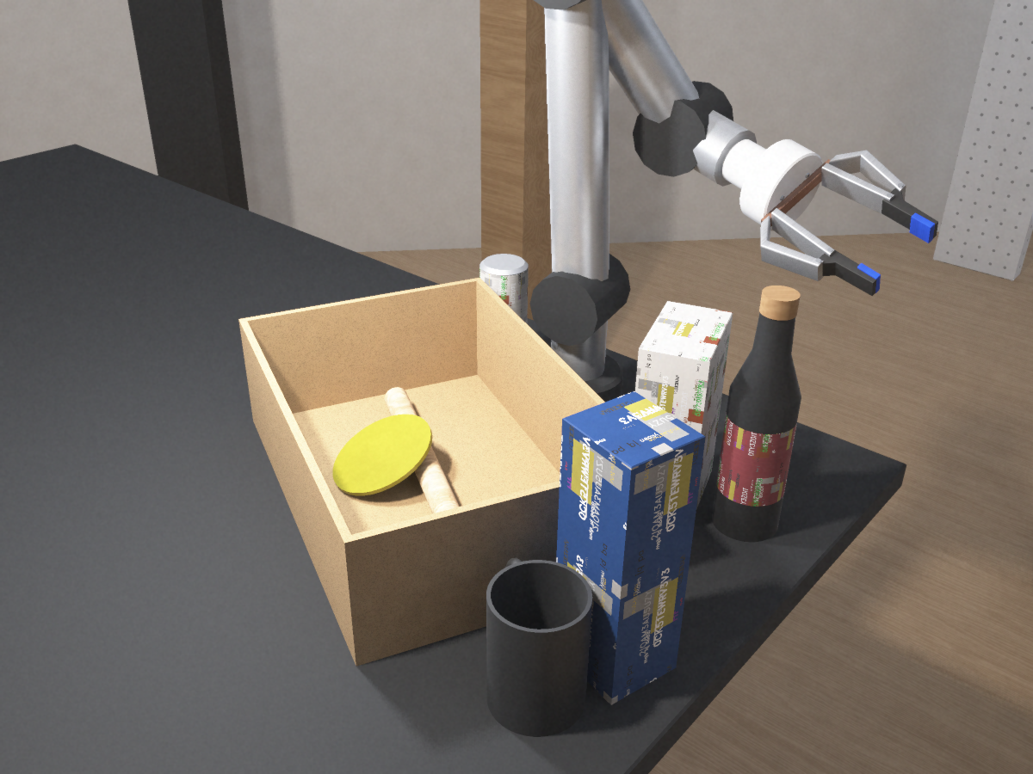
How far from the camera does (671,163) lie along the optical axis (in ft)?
3.271

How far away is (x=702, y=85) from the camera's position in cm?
101.7

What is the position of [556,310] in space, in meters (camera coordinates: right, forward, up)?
(0.041, 1.028, 0.078)

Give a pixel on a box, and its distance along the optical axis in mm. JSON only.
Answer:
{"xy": [629, 533], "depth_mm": 658}

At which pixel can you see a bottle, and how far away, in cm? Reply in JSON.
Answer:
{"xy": [760, 426], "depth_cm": 84.0}

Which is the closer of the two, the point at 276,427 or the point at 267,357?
the point at 276,427

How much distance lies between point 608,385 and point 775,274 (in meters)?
2.511

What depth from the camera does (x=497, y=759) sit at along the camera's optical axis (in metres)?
0.694

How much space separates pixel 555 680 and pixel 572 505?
4.70 inches

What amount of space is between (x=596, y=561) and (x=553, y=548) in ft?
0.343

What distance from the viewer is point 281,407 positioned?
86.1 cm

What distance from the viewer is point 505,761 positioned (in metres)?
0.693

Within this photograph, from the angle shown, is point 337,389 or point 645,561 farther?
point 337,389

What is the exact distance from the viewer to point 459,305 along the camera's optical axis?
3.593 ft

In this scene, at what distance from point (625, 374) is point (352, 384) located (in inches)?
12.25

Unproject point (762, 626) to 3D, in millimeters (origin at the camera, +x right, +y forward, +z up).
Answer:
(199, 813, -194)

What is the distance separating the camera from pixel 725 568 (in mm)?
869

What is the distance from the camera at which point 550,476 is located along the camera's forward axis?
980 millimetres

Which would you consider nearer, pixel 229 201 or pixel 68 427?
pixel 68 427
